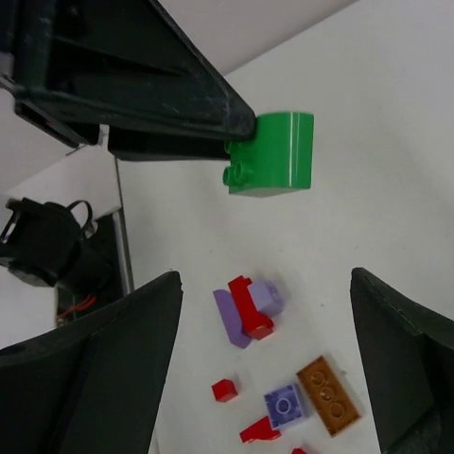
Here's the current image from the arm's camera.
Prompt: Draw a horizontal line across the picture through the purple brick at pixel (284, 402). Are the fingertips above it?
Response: Yes

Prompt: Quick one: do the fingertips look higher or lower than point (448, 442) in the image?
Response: Higher

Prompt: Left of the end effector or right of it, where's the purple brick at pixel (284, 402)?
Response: Right

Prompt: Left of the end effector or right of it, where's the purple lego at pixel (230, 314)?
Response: Left

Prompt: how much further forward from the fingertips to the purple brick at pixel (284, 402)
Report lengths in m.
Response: 0.017 m

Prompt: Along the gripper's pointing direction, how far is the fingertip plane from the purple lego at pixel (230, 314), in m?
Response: 0.102 m

